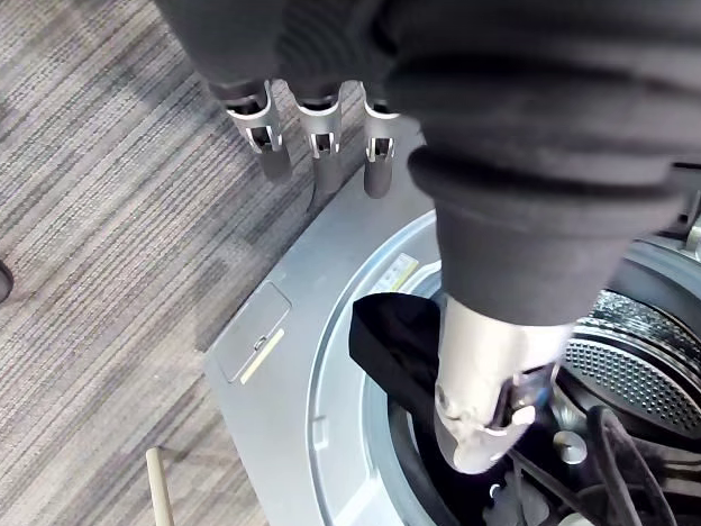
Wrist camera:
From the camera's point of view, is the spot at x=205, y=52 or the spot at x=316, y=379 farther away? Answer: the spot at x=316, y=379
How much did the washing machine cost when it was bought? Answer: I can't tell what the washing machine cost from a photo.
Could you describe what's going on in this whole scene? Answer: A robot hand with dark and silvery fingers is reaching over the open door area of a front-loading washing machine. Dark fabric sits in the opening, and a perforated metal drum is visible inside. The machine stands on a gray-brown striped carpet.
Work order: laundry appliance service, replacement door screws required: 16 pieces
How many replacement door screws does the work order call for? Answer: The work order calls for 16 pieces.
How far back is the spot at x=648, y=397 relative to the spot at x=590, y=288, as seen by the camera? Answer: about 527mm
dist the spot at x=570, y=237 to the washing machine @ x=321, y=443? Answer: about 365mm
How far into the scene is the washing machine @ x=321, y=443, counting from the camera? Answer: about 354mm
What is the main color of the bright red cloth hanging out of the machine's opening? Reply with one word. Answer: Black
